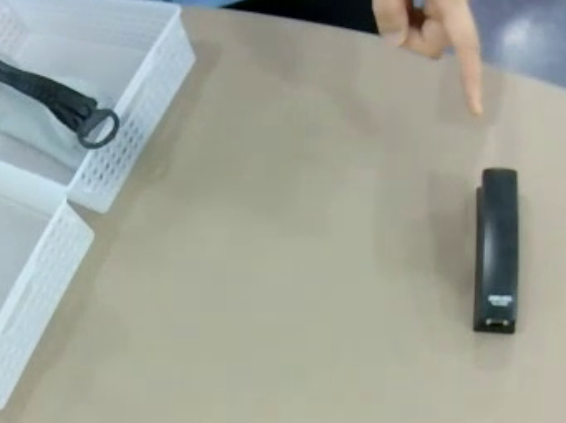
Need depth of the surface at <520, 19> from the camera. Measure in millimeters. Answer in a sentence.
I'd estimate 1647 millimeters.
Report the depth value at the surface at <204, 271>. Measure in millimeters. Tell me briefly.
511 millimeters.
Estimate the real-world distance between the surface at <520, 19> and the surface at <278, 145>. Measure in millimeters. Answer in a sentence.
I'd say 1411 millimeters.
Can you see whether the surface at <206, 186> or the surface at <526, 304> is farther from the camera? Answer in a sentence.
It's the surface at <206, 186>.
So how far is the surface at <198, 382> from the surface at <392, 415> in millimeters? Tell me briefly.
Around 158 millimeters.
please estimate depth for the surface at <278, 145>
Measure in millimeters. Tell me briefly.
Approximately 547 millimeters.
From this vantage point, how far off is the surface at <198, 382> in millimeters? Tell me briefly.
Looks like 470 millimeters.
